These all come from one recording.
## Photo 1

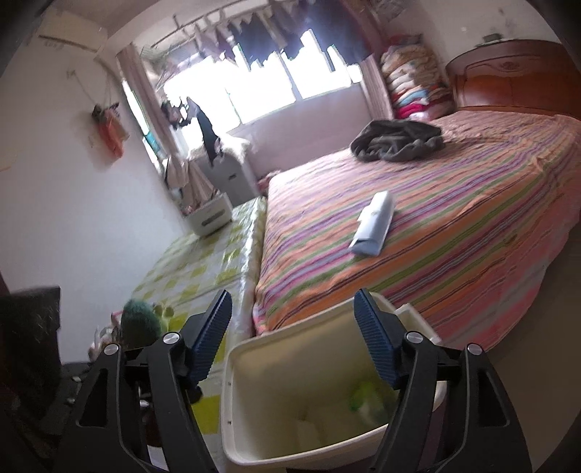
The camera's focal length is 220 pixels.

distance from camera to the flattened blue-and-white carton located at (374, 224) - 33.5 cm
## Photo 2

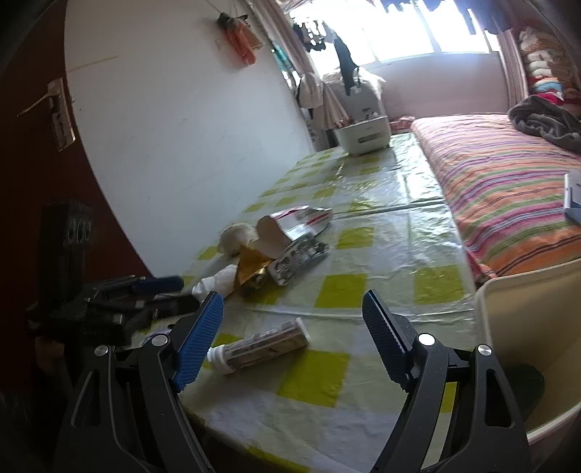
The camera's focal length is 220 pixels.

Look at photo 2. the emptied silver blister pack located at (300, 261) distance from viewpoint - 32.1 cm
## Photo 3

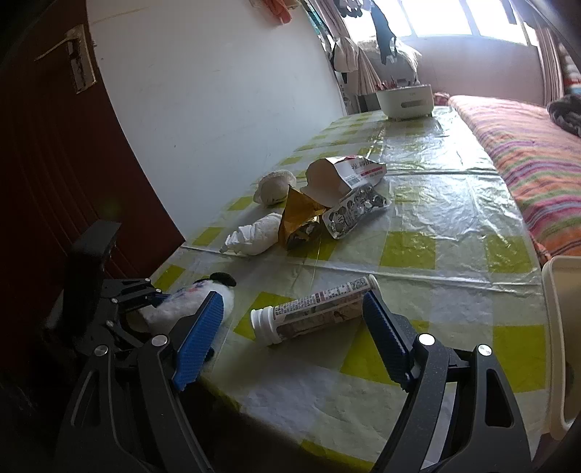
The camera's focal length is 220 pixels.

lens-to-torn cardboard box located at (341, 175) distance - 27.1 cm
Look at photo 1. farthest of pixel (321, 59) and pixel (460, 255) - Pixel (321, 59)
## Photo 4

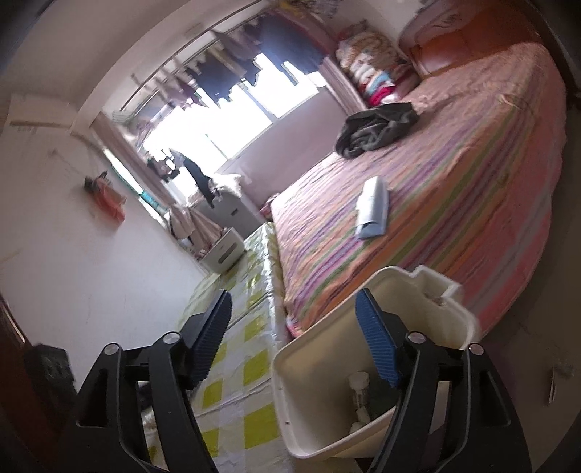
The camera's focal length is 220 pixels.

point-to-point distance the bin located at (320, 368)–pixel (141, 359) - 28.0 cm
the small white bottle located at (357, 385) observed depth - 27.6 cm
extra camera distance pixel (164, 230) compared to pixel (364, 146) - 82.8 cm
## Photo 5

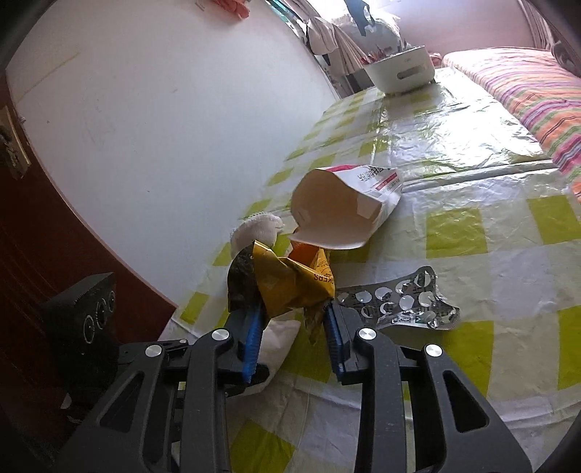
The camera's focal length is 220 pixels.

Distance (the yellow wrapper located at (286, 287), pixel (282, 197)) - 32.7 cm
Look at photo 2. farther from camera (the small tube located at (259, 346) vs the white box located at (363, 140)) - The white box
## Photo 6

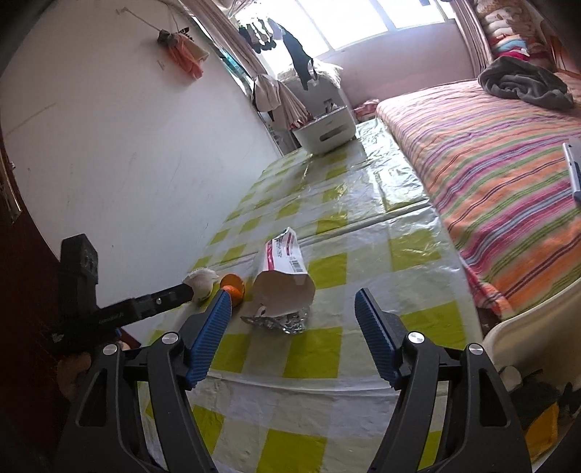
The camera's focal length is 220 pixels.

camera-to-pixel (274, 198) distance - 61.2 cm
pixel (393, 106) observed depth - 89.2 cm
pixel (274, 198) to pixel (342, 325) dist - 46.1 cm
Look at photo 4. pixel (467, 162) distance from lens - 30.8 cm
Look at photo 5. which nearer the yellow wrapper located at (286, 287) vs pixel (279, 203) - The yellow wrapper located at (286, 287)
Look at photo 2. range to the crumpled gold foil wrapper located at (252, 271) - 30.9 cm
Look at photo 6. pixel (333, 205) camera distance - 41.0 cm
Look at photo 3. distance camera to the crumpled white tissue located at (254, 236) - 27.3 cm
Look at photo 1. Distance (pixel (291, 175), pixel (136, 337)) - 117.2 cm
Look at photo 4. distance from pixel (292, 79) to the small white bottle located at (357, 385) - 275.5 cm
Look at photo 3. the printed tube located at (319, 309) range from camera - 15.9 cm
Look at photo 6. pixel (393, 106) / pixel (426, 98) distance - 19.8 cm
